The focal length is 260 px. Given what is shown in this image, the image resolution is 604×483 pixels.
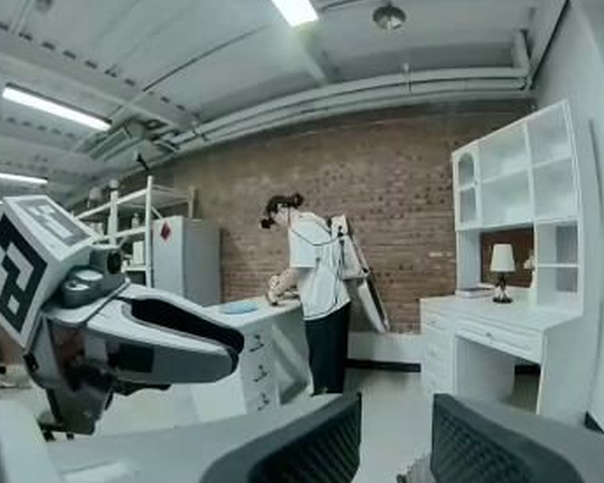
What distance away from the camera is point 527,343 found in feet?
2.620

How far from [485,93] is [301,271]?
216.2cm

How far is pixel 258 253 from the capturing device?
302.8 cm

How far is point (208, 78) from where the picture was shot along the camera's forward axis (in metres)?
2.669

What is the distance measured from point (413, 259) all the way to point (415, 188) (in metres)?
0.636

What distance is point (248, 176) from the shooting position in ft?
10.372

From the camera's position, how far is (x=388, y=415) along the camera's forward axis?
1.471 metres

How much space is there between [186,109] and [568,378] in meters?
4.355

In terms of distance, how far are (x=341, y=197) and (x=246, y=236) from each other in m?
1.198

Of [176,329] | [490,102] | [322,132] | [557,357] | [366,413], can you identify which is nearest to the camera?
[176,329]

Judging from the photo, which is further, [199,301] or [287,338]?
[199,301]

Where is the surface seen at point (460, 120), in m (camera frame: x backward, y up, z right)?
(-2.006, 1.144, 1.350)

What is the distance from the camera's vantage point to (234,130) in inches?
118.58

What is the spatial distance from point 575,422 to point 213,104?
4.397 m

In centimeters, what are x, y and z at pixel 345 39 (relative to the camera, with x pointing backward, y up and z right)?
(-199.4, 171.6, 25.2)

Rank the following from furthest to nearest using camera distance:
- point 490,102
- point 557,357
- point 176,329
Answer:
point 490,102 → point 557,357 → point 176,329

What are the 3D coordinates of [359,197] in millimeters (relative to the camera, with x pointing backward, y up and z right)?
(-2465, 420, 519)

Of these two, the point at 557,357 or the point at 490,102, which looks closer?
the point at 557,357

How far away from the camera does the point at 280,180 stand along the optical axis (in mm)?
2932

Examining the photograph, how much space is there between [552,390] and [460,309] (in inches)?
26.43

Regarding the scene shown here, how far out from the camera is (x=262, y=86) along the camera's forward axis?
2.816 meters

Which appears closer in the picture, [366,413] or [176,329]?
[176,329]

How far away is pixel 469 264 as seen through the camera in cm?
177.3
